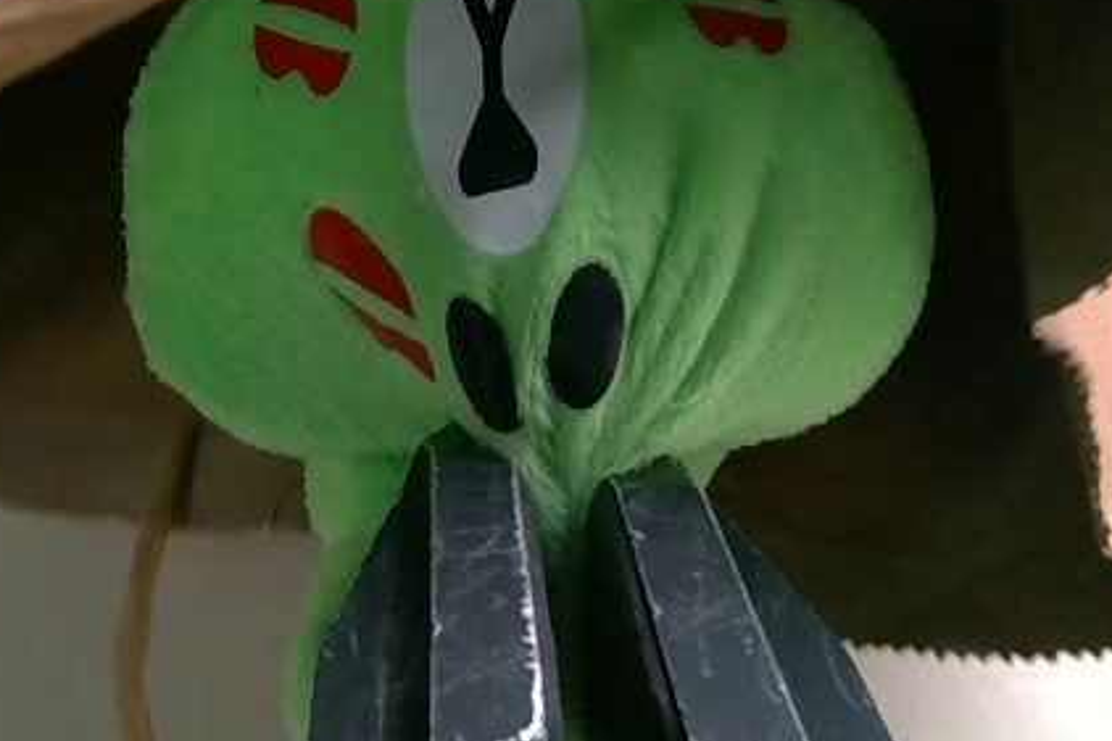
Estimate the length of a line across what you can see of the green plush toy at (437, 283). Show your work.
Physical size ≈ 7.6 cm
Edges: (175, 387), (904, 101)
Size in pixels = √((904 - 175)² + (387 - 101)²) = 783 px
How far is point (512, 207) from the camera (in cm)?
8.6
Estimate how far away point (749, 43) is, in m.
0.09
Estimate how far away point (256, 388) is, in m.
0.10
